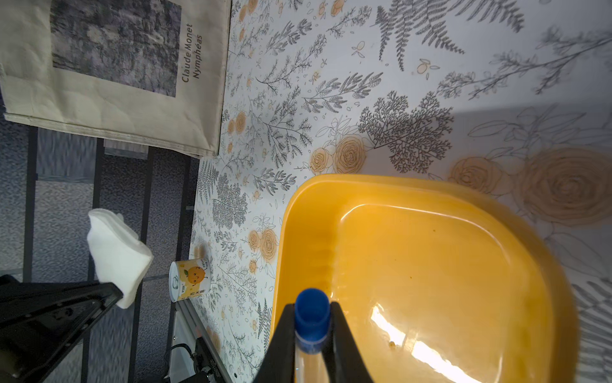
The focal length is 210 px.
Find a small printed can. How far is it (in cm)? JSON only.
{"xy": [190, 273], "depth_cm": 42.9}
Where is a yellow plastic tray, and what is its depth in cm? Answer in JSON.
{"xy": [445, 281], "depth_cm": 15.1}
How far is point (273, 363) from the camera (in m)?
0.06
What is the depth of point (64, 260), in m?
0.46
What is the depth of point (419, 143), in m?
0.17
